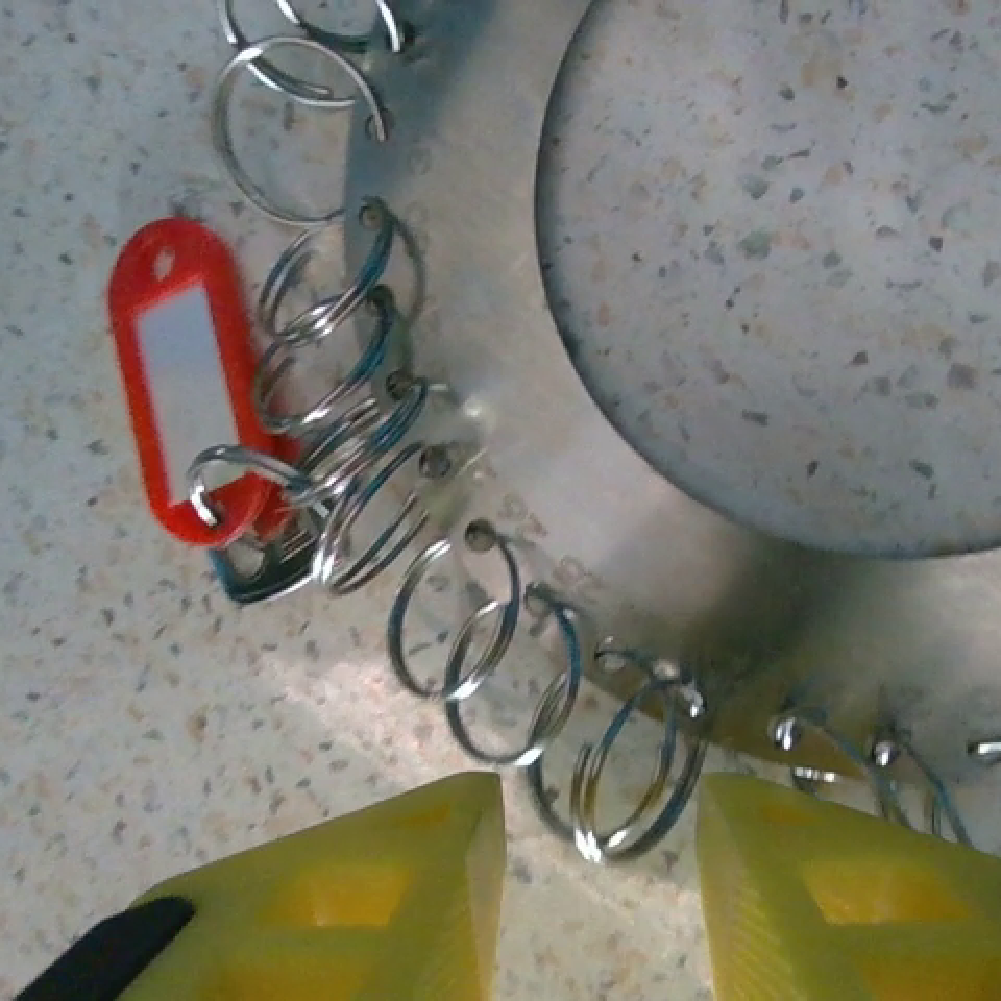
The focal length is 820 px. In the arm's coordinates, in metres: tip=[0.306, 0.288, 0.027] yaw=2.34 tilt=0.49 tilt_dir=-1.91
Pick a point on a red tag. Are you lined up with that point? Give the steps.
Red tag: at (174, 293)
Spot straight below the gripper: (626, 767)
Offset right in the picture ≈ -0.065 m
Offset up in the picture ≈ 0.066 m
Picture right, in the arm's axes = (cos(yaw), sin(yaw)) = (cos(2.34), sin(2.34)) = (-0.696, 0.718)
Picture up, in the arm's axes = (-sin(yaw), cos(yaw)) = (-0.718, -0.696)
Move = offset right * picture right + offset up * picture up = -0.065 * (-0.696, 0.718) + 0.066 * (-0.718, -0.696) = (-0.002, -0.093) m
Goal = tip + move = (0.306, 0.288) + (-0.002, -0.093) = (0.304, 0.195) m
Length of the move = sqrt((-0.002)^2 + (-0.093)^2) = 0.093 m
Lined up (within 0.02 m)? 0.093 >= 0.02, so no
